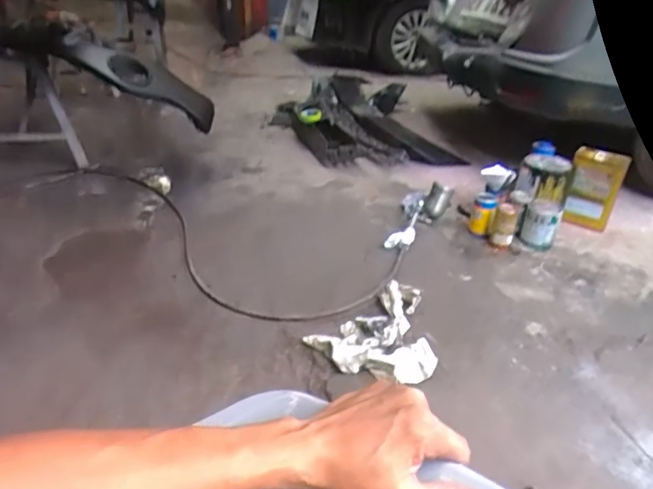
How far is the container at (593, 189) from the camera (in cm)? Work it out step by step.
Opposite edges: (605, 150), (583, 227)
True span ≈ 27.4 cm
Span in pixels = √((605 − 583)² + (227 − 150)²) = 80 px
Focal length ≈ 520 px
Depth = focal length × true span / span in pixels = 520 × 27.4 / 80 = 178.1 cm
